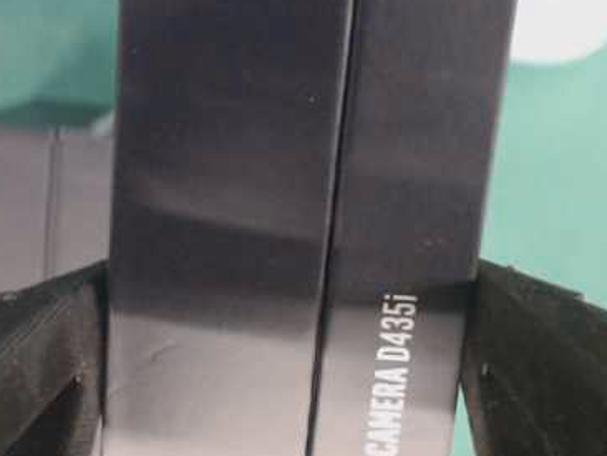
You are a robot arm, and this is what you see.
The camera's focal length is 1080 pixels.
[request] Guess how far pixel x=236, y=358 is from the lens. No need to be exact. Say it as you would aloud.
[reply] fifteen centimetres
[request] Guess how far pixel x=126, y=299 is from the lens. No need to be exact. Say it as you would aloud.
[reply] fifteen centimetres
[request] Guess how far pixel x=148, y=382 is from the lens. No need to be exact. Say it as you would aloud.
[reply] fifteen centimetres
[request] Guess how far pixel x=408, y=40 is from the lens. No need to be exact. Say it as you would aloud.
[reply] fourteen centimetres
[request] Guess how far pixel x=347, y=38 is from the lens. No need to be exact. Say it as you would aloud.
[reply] fourteen centimetres
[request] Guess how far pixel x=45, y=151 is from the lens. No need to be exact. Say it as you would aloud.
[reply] thirty-five centimetres
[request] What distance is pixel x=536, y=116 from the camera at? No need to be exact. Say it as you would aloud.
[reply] forty-four centimetres
